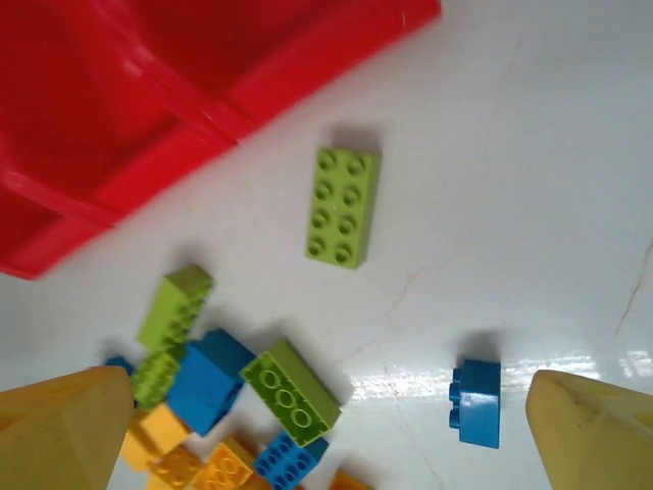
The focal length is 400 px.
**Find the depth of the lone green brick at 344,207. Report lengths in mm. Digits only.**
216

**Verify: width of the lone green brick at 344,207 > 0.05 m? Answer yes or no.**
No.

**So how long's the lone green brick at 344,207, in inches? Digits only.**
2.5

